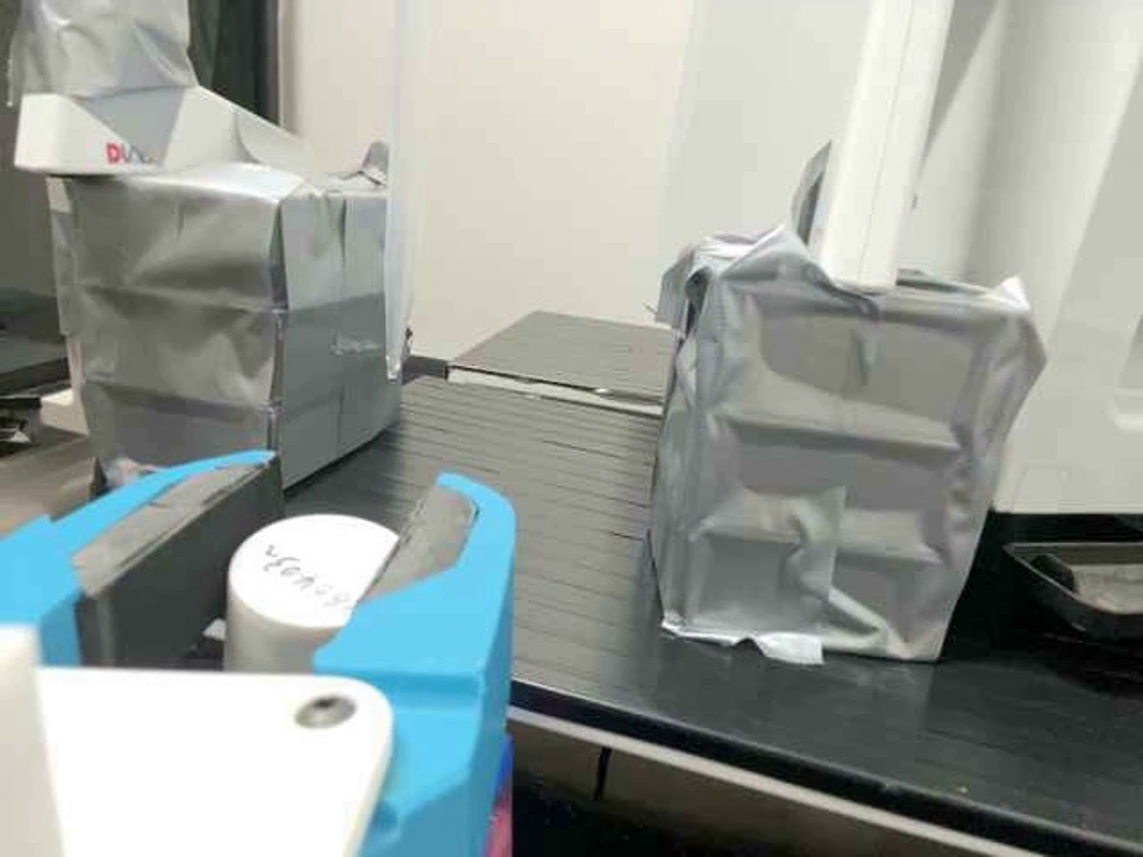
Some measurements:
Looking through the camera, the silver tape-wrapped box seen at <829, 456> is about 23cm away.
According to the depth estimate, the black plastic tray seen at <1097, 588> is 25cm from the camera.
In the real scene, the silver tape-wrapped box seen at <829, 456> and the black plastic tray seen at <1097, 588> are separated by 11cm, point to point.
